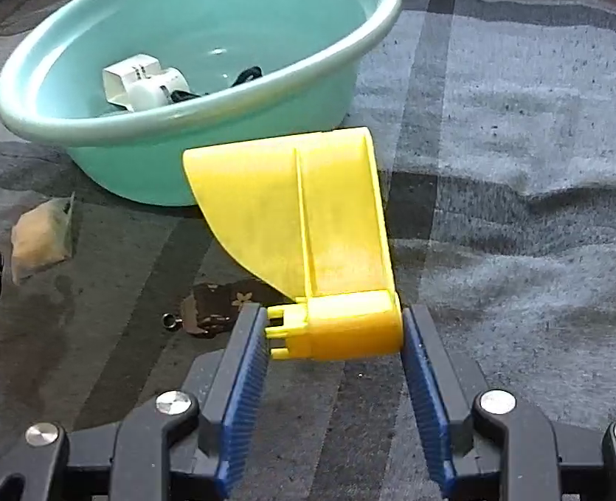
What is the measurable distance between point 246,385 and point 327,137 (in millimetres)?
83

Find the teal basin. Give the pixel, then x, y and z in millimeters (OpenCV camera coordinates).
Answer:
(63, 124), at (-109, -52, 174)

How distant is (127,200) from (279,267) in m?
0.182

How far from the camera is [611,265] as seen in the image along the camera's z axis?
190 mm

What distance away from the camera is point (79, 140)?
6.84 inches

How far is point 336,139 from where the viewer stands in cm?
14.1

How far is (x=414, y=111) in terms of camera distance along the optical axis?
299 millimetres

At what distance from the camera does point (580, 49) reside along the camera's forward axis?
328 mm

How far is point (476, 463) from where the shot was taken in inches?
2.76

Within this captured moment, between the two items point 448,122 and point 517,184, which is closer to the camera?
point 517,184

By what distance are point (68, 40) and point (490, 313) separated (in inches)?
13.67

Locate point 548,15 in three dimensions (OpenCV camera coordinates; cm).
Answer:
(24.9, -23.9, 37.6)

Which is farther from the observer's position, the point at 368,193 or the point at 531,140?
the point at 531,140

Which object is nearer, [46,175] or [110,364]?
[110,364]

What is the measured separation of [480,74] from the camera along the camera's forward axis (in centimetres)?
32.2

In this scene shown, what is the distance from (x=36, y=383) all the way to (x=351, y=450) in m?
0.162

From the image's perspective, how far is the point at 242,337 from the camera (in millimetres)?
105

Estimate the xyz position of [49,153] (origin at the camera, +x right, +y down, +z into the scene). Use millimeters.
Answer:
(-207, -70, 313)

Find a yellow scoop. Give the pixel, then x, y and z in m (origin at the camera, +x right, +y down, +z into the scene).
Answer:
(299, 204), at (-0.002, -0.014, 0.134)
